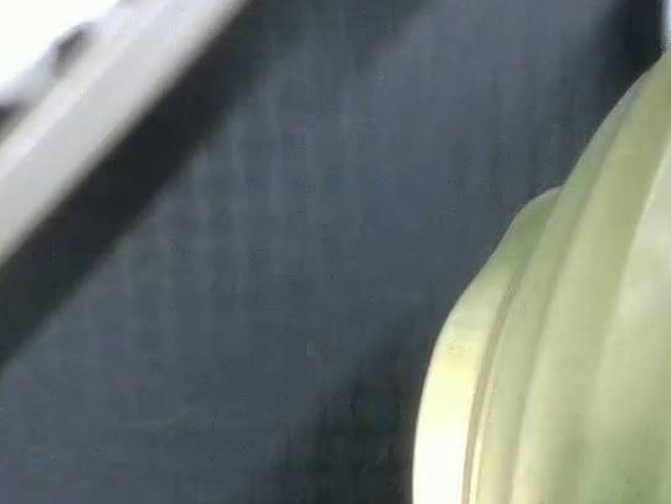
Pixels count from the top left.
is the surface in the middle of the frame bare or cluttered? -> It's bare.
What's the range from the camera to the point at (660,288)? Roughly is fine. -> Approximately 4 in.
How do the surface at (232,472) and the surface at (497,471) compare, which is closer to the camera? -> The surface at (497,471).
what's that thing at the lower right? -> A curved, ridged pale yellow-green object, cut off by the frame, so I can't say exactly what it is.
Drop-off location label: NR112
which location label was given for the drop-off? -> NR112
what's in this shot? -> A blurry close-up of a dark grey surface with a faint grid texture, a pale straight bar across the top left and a curved, ridged yellow-green object on the right.
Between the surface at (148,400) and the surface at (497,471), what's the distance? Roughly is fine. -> Approximately 7 in.
